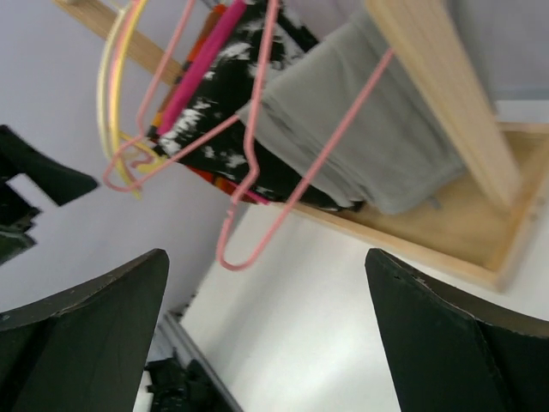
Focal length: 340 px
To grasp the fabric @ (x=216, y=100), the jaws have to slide left.
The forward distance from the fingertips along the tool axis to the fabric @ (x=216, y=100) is 28.2 cm.
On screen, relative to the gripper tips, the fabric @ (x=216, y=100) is higher.
